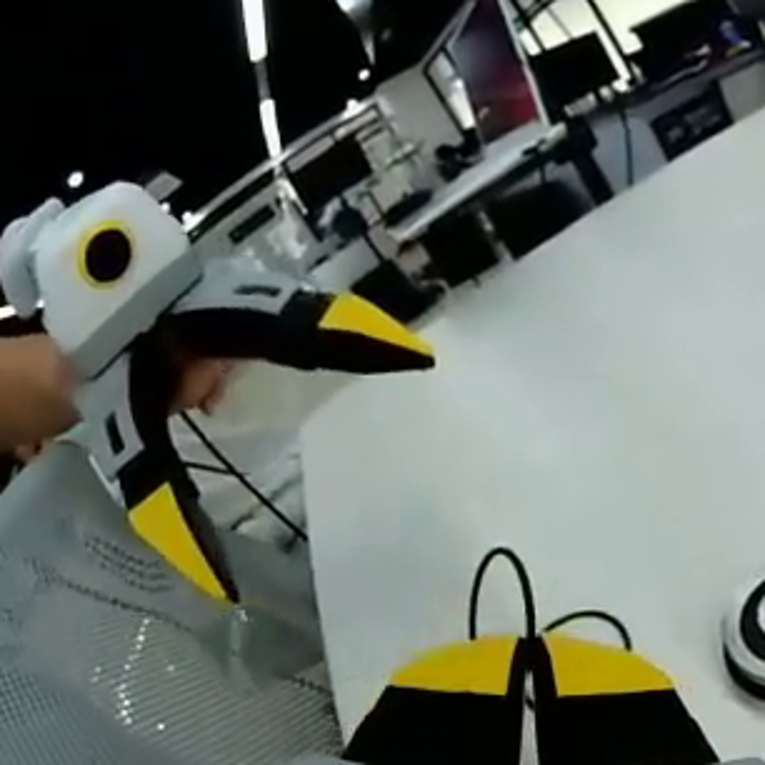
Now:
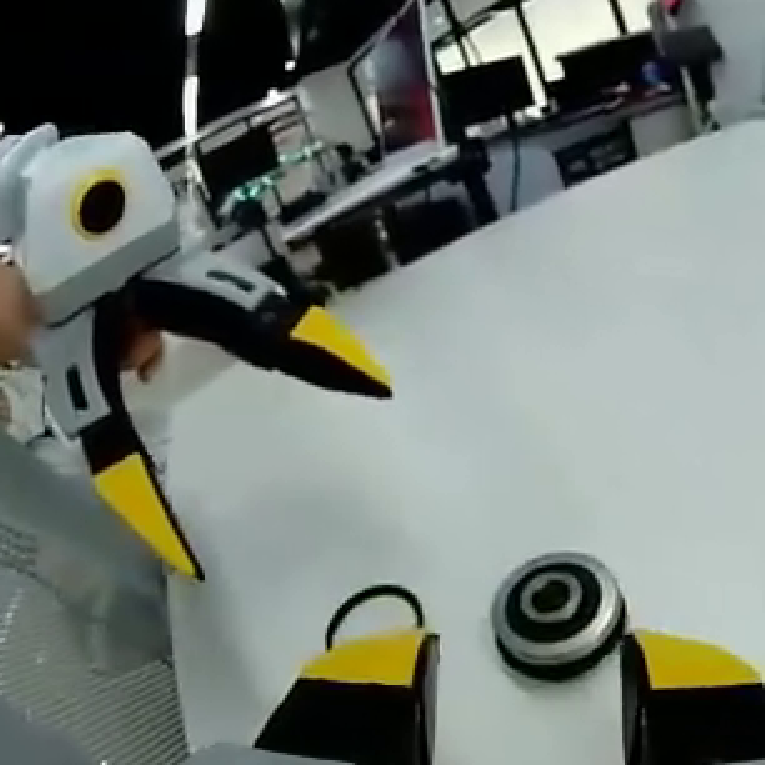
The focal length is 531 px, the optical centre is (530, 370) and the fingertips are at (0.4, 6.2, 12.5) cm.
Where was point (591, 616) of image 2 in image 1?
out of view
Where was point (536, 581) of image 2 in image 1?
out of view
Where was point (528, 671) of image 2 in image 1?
[764, 694]
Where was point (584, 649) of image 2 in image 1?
out of view
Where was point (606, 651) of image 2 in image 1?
out of view
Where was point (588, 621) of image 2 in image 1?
out of view
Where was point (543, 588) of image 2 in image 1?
out of view
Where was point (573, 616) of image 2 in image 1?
out of view
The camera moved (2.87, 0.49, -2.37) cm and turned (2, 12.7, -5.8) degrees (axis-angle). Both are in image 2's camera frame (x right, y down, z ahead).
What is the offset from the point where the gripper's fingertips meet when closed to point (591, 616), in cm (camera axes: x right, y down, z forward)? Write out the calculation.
Same point in image 1: out of view, so can't triangulate
Depth by eye ≈ 14.6 cm
Right of the camera ≈ 1.8 cm
Down from the camera ≈ 7.3 cm
From the fingertips = (right, down, depth) − fingertips = (1.8, 7.3, 14.6) − (0.4, 6.2, 12.5) = (1.4, 1.1, 2.1) cm
Between the fingers? no
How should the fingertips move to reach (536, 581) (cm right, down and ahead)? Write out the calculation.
Same point in image 1: out of view, so can't triangulate
Depth by eye ≈ 16.2 cm
Right of the camera ≈ 0.2 cm
Down from the camera ≈ 6.8 cm
From the fingertips = (right, down, depth) − fingertips = (0.2, 6.8, 16.2) − (0.4, 6.2, 12.5) = (-0.2, 0.6, 3.7) cm
Between the fingers? no
